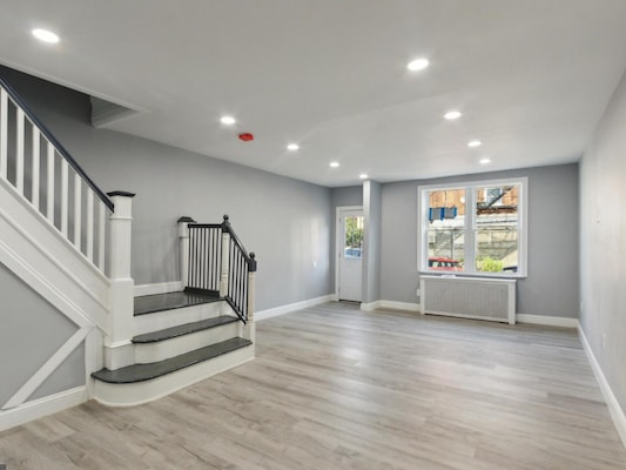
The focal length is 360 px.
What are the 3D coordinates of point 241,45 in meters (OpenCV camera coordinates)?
(-0.47, -1.24, 2.33)

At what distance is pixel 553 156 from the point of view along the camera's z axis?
5.35 m

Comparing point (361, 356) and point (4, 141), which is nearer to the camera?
point (4, 141)

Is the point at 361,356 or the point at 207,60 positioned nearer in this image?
the point at 207,60

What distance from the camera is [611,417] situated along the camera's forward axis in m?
2.84

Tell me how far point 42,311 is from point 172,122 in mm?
2196

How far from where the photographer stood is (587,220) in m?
4.48

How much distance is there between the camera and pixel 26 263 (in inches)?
103

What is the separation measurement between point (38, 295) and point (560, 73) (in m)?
4.29

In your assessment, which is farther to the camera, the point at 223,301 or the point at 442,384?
the point at 223,301

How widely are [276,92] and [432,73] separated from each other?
1252 mm

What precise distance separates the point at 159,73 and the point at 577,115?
3867 mm

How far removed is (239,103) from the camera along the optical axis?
332 cm

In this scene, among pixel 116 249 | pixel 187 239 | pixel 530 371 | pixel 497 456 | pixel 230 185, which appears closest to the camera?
pixel 497 456

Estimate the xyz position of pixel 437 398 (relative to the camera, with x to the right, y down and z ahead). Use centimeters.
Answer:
(108, 142, 313)

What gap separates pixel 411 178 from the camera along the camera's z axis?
23.0 feet

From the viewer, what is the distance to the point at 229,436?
247cm

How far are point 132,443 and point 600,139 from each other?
491cm

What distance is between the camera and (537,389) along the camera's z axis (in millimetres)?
3381

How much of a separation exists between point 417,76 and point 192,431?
3.11 m

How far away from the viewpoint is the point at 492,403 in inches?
121

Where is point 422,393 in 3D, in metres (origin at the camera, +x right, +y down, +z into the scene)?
(0.98, 1.43, 3.25)

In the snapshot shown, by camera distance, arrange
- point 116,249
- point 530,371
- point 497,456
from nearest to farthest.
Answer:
point 497,456 → point 116,249 → point 530,371
